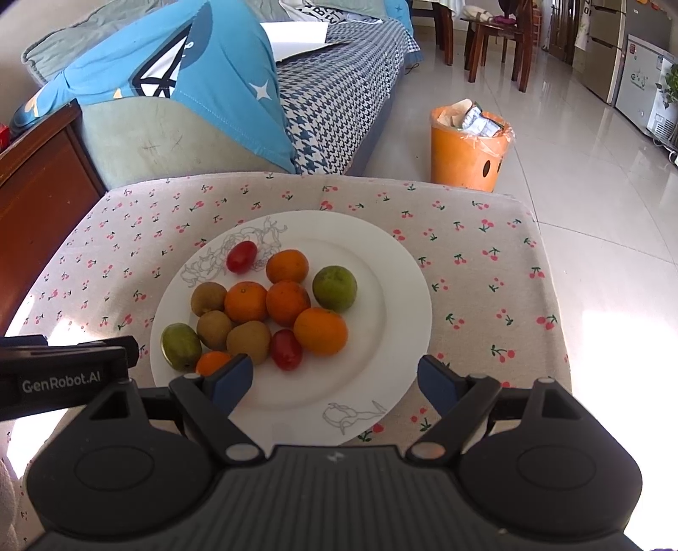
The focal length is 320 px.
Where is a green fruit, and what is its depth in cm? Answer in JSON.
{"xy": [335, 285], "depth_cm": 20.1}
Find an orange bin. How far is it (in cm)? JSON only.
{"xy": [465, 159], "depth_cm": 60.6}
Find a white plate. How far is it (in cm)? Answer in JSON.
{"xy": [323, 402], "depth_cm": 17.7}
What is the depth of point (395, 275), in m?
0.226
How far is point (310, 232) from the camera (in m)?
0.269
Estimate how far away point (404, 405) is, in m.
0.181
